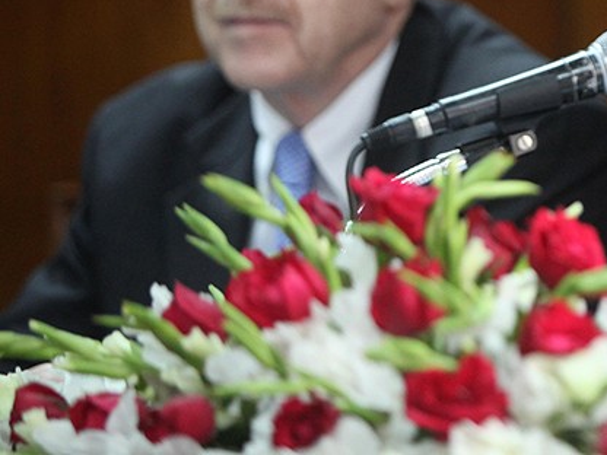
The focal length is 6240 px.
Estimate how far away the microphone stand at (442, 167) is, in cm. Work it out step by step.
Opposite edges: (349, 203), (535, 135)
Real size ≈ 11.7 cm
Size in the image = sqrt((535 - 349)^2 + (203 - 135)^2) = 198 px
Distance = focal length * real size / size in the image = 6240 * 11.7 / 198 = 368.7 cm
